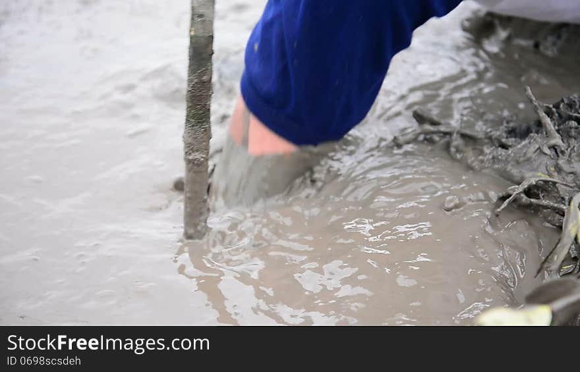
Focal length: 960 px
the yellow object at pixel column 516, row 316 distance to camera - 1.009m
